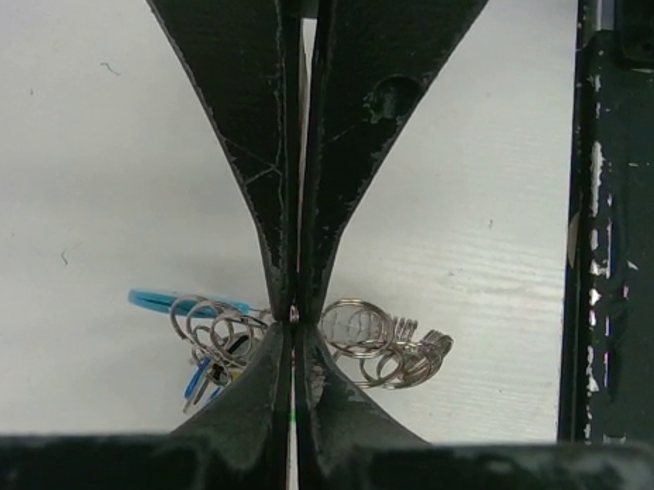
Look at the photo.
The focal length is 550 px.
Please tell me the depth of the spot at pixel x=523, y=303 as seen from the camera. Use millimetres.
320 millimetres
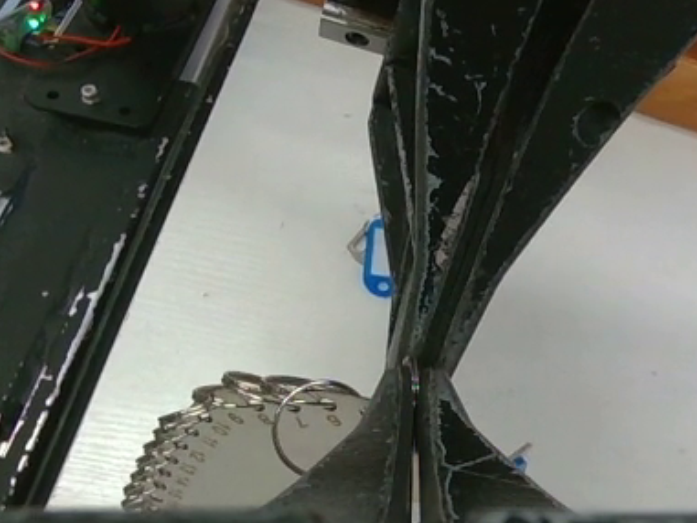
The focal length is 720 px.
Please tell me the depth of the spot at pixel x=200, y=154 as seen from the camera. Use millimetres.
417 millimetres
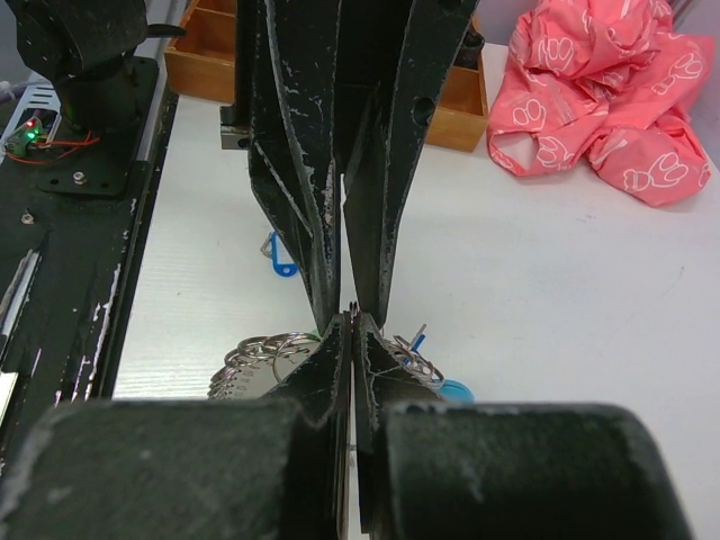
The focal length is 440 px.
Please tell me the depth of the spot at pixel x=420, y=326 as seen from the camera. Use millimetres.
378 millimetres
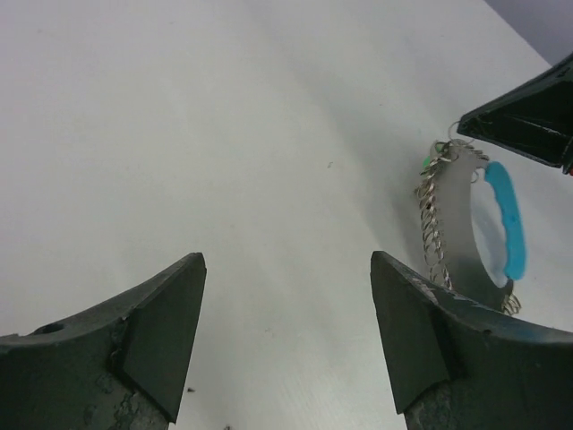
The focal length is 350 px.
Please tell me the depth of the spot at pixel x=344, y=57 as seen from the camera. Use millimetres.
454 millimetres
